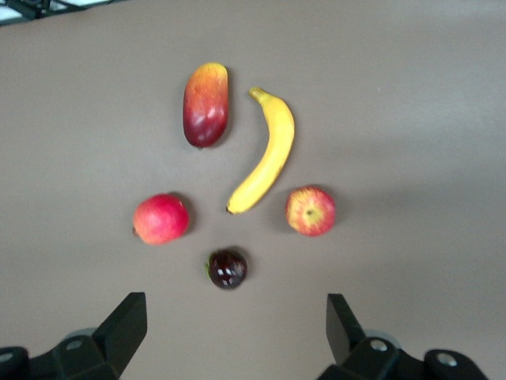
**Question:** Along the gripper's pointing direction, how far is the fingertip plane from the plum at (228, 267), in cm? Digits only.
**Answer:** 28.2

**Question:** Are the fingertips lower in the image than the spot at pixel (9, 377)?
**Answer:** No

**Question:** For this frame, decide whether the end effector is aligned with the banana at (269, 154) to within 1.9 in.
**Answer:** No

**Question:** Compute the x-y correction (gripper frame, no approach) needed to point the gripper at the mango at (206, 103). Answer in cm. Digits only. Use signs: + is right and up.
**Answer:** -5.7, 16.3

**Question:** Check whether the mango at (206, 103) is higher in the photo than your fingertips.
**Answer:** Yes

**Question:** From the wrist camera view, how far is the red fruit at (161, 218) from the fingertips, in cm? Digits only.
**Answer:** 30.2

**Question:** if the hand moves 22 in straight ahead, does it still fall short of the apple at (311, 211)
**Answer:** No

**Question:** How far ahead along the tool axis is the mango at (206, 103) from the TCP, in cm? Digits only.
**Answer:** 27.1

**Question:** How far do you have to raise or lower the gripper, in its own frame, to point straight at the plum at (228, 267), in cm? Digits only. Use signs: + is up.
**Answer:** -7.1

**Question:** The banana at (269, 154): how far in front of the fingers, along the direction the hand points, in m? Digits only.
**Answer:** 0.285

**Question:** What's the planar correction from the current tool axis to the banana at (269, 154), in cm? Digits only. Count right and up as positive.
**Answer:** 2.9, 9.3

